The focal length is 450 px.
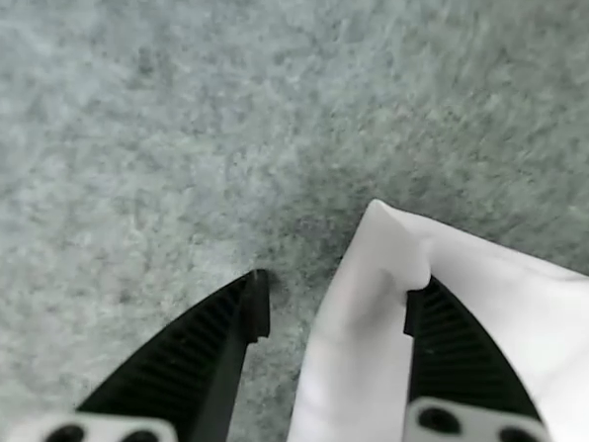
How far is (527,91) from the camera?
0.110 m

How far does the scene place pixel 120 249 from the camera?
0.389 feet

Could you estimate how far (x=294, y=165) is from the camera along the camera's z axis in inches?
4.45

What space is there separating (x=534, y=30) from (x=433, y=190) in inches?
1.70

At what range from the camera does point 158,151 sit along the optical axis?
0.359 feet

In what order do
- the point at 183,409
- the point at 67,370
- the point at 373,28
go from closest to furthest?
1. the point at 183,409
2. the point at 373,28
3. the point at 67,370

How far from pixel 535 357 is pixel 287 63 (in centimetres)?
10.4

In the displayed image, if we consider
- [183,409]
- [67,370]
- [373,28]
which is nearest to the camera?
[183,409]

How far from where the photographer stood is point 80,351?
5.10 inches

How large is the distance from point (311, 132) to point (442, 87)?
0.033 meters

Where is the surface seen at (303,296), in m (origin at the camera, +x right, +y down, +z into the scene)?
(0.003, 0.021, 0.127)

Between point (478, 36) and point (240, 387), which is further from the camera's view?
point (240, 387)

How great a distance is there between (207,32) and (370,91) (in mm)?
40

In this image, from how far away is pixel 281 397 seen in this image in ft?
0.458

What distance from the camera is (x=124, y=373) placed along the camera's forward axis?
0.289 feet

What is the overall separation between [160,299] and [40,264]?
33 millimetres

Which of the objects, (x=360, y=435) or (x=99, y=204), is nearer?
(x=99, y=204)

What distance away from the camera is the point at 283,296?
0.127 meters

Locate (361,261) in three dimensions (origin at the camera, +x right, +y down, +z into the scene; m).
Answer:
(0.018, 0.011, 0.119)

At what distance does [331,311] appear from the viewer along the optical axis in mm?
124

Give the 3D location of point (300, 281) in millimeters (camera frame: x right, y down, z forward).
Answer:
(2, 17, 125)

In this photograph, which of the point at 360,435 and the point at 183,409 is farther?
the point at 360,435

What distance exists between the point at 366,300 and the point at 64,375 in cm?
9.1
